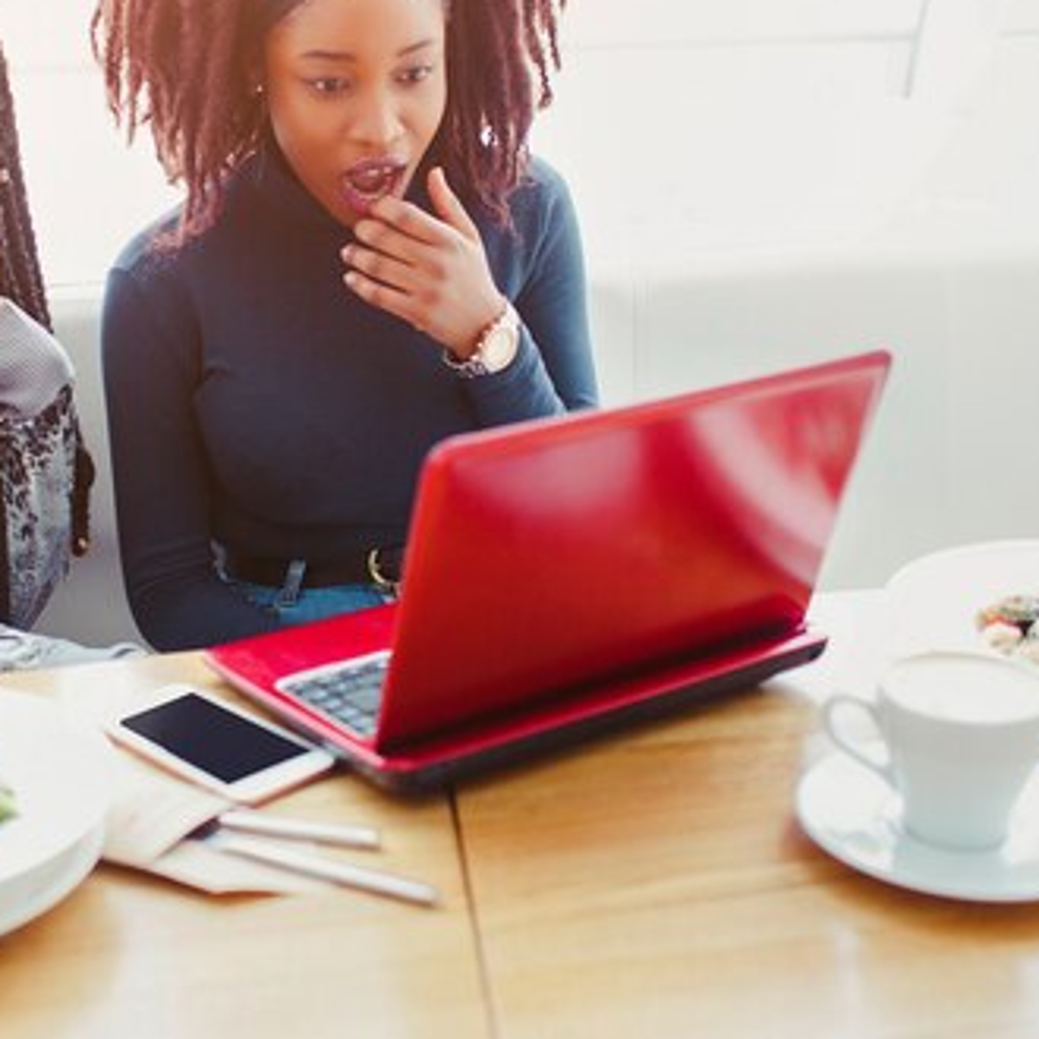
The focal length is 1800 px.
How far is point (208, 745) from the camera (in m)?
1.044
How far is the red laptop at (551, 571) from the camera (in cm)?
99.5
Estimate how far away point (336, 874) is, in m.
0.917
